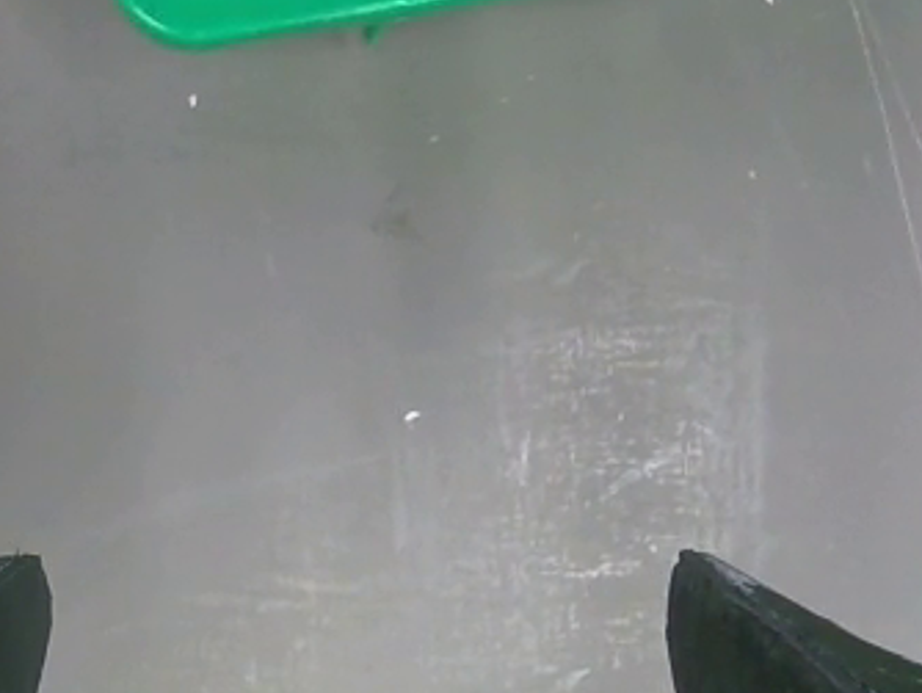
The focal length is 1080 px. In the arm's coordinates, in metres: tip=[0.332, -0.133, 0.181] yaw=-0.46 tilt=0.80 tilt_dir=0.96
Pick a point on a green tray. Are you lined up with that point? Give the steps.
Green tray: at (178, 1)
Going straight down, the gripper lands at: (271, 463)
Gap right in the image ~ -0.024 m
Gap up in the image ~ 0.107 m
Image right, in the arm's axes = (cos(yaw), sin(yaw)) = (cos(-0.46), sin(-0.46)) = (0.896, -0.444)
Image up, in the arm's axes = (-sin(yaw), cos(yaw)) = (0.444, 0.896)
Move = gap right * image right + gap up * image up = -0.024 * (0.896, -0.444) + 0.107 * (0.444, 0.896) = (0.026, 0.107) m
Goal = tip + move = (0.332, -0.133) + (0.026, 0.107) = (0.358, -0.026) m
Distance to move = sqrt(0.026**2 + 0.107**2) = 0.110 m
Lined up (within 0.02 m)? 0.110 >= 0.02, so no
